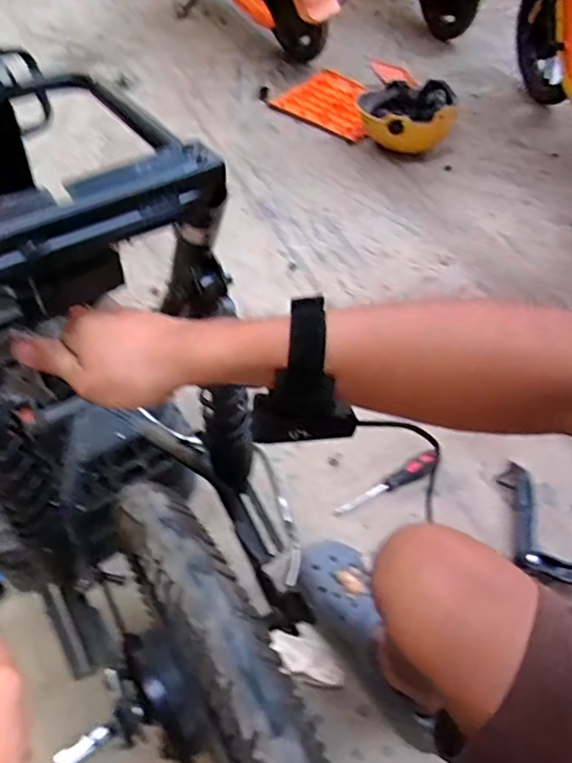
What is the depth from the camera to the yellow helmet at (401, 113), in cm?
155.9
